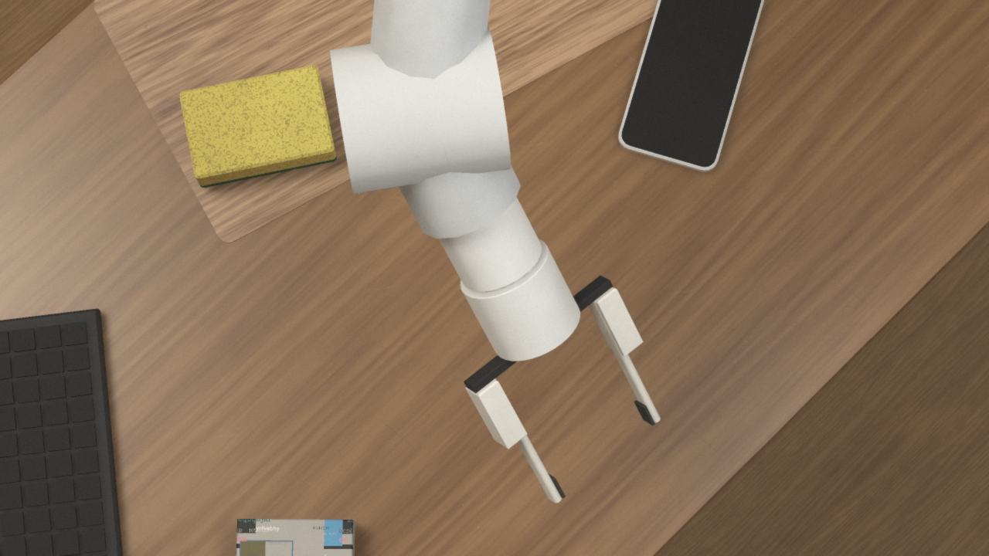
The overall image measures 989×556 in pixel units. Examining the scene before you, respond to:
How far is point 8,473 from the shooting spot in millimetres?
1544

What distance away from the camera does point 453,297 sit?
5.212 ft

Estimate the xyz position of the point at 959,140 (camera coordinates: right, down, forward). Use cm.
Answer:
(35.1, -10.4, 161.4)

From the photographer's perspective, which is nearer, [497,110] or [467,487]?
[497,110]

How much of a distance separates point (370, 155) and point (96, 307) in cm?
44.8

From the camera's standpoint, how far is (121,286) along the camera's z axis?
158.8 centimetres

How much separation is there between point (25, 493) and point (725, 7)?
2.077ft

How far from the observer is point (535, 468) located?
1354 mm

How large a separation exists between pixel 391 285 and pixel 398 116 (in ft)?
1.31

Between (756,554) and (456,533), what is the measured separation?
2.367 ft

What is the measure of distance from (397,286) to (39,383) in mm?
271

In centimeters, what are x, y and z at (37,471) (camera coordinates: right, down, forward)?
(-33.0, 14.0, 154.5)

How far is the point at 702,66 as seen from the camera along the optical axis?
1614mm

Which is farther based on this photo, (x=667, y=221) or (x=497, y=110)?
(x=667, y=221)

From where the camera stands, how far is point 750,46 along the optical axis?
1.62 meters

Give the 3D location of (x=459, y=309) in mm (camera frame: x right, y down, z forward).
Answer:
(-26, 23, 1587)

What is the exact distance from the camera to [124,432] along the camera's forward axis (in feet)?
5.14

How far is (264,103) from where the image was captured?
1.58m

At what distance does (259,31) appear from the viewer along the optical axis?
1626mm

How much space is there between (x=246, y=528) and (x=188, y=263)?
0.679 ft

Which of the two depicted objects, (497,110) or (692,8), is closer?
(497,110)
